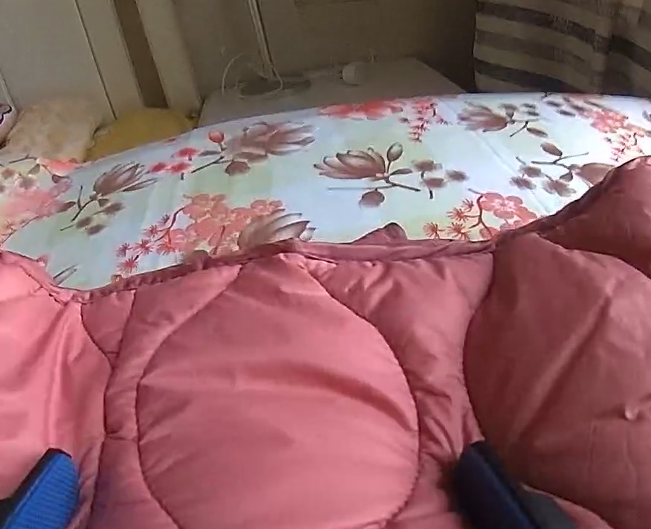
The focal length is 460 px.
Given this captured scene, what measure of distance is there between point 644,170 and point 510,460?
12.9 cm

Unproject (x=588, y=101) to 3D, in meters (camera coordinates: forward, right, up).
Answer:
(0.398, 0.274, 0.174)

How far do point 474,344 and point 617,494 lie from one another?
0.063 m

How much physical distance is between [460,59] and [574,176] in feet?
2.993

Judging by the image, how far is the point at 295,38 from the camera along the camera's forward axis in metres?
0.972

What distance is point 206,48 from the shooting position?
944 millimetres

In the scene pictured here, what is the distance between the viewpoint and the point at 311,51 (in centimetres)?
99.5

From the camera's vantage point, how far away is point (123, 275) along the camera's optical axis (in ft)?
0.816

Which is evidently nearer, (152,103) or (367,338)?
(367,338)

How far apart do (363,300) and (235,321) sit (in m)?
0.040

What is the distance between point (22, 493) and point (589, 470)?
0.429 ft

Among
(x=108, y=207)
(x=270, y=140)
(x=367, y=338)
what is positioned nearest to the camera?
(x=367, y=338)

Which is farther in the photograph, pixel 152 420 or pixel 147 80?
pixel 147 80

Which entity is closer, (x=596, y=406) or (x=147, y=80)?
(x=596, y=406)

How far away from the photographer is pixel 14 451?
94mm

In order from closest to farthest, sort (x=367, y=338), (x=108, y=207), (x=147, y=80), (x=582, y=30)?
(x=367, y=338) → (x=108, y=207) → (x=582, y=30) → (x=147, y=80)

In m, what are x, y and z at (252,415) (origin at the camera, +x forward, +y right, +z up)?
(0.107, -0.018, -0.037)

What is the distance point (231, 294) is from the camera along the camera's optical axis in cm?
13.9

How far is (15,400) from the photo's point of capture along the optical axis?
10.4cm

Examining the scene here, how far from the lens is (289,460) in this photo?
98mm

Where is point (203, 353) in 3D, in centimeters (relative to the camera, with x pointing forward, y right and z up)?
(12.2, -3.3, -2.4)

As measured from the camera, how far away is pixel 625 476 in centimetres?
8.4

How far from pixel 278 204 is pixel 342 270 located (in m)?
0.144
